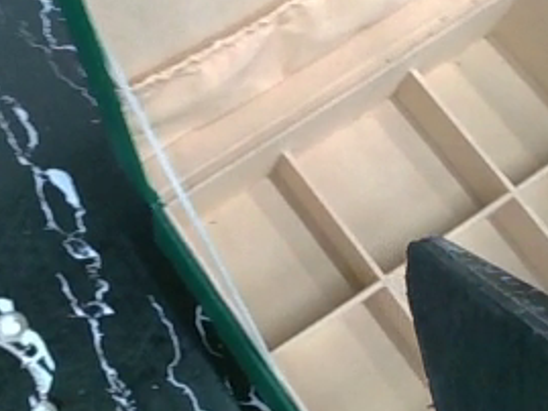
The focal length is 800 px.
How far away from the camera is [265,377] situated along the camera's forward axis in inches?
13.51

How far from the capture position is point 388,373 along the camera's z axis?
0.399 metres

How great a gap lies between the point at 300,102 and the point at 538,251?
0.464 ft

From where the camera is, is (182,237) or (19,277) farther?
(19,277)

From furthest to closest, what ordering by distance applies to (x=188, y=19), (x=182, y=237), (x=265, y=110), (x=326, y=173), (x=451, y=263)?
(x=326, y=173)
(x=265, y=110)
(x=182, y=237)
(x=188, y=19)
(x=451, y=263)

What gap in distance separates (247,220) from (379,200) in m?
0.071

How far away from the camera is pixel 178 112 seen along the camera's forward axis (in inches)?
13.52

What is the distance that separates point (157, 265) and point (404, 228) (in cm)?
12.9

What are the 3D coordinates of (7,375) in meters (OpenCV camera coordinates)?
(-0.131, 0.084, 0.384)

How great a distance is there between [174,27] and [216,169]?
8.0 cm

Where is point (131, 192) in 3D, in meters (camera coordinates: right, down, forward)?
(-0.076, -0.007, 0.418)

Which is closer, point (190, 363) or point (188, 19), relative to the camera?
point (188, 19)

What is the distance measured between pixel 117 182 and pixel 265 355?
0.452 feet

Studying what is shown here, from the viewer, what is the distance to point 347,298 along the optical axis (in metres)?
0.409

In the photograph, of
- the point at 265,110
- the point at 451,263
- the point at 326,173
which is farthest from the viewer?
the point at 326,173

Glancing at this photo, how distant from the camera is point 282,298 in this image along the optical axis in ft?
1.329

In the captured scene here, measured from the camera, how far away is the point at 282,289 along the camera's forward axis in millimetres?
406

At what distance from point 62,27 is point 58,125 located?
0.061 metres

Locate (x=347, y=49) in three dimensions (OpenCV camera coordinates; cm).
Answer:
(3.5, -7.6, 38.9)

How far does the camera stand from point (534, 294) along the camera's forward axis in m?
0.117

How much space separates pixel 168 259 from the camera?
408 millimetres

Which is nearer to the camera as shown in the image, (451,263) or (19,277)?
(451,263)

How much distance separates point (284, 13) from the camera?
1.113 ft
